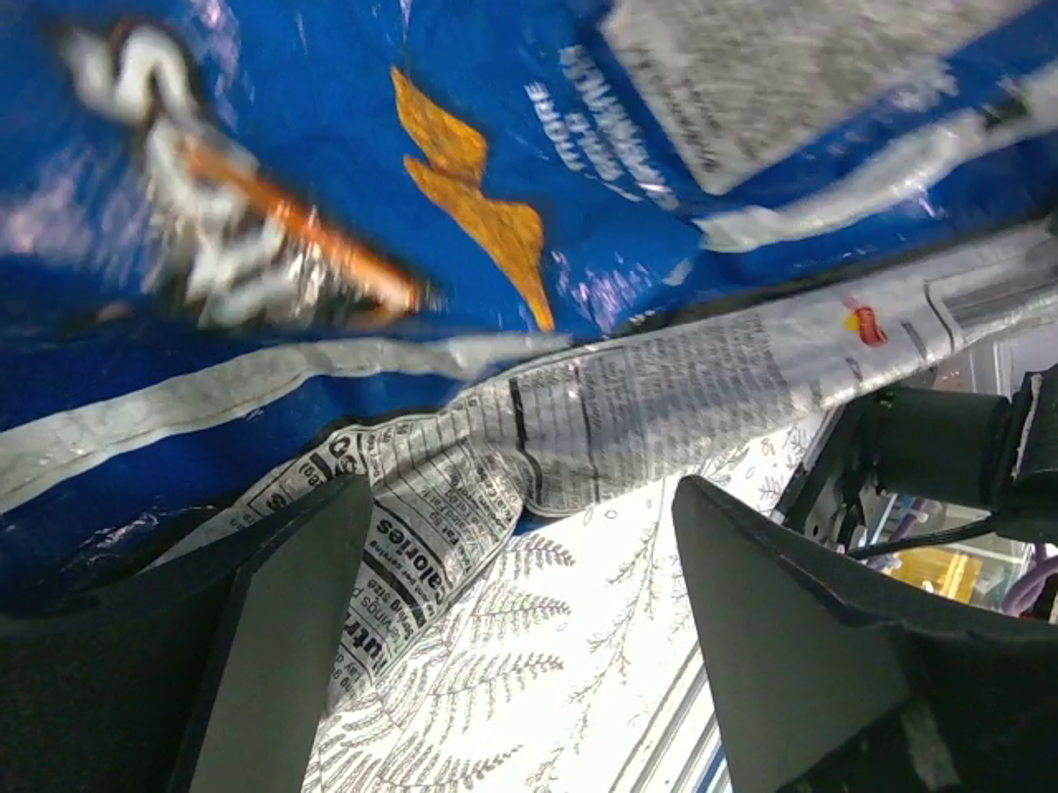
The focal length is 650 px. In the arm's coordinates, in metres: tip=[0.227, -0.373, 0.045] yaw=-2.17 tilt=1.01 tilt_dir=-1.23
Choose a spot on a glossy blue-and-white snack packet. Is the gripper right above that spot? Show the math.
Glossy blue-and-white snack packet: at (331, 197)
Spot straight below the gripper: (481, 476)
Offset right in the picture: about -0.033 m
Offset up in the picture: about 0.064 m
Picture right, in the arm's axes = (cos(yaw), sin(yaw)) = (cos(-2.17), sin(-2.17)) = (-0.564, -0.826)
Picture up, in the arm's axes = (-sin(yaw), cos(yaw)) = (0.826, -0.564)
Move = offset right * picture right + offset up * picture up = -0.033 * (-0.564, -0.826) + 0.064 * (0.826, -0.564) = (0.071, -0.009) m
Target = tip + move = (0.227, -0.373) + (0.071, -0.009) = (0.298, -0.382) m
Distance to move = sqrt(0.071^2 + (-0.009)^2) = 0.072 m
Lined up (within 0.02 m)? 0.072 >= 0.02, so no
